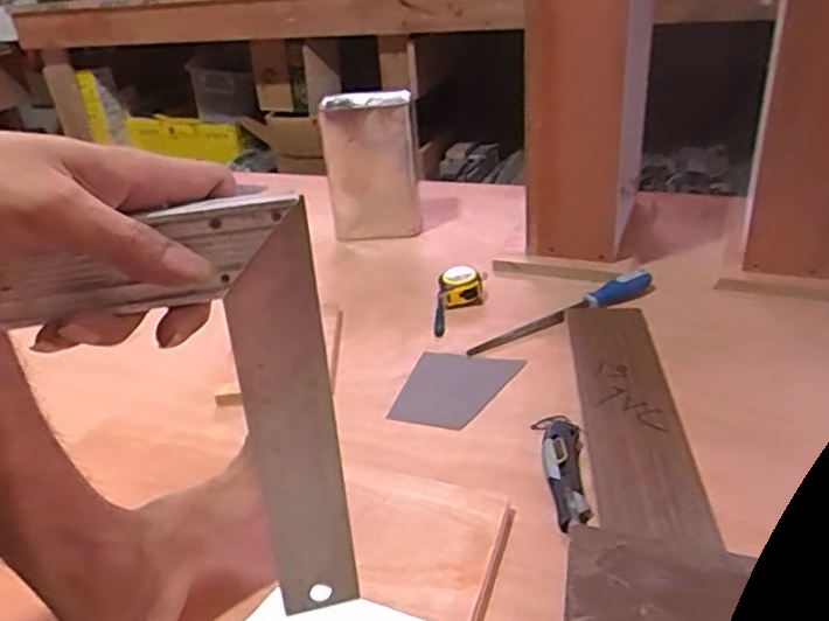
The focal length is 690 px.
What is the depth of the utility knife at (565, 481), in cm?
70.4
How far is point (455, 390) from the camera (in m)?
0.842
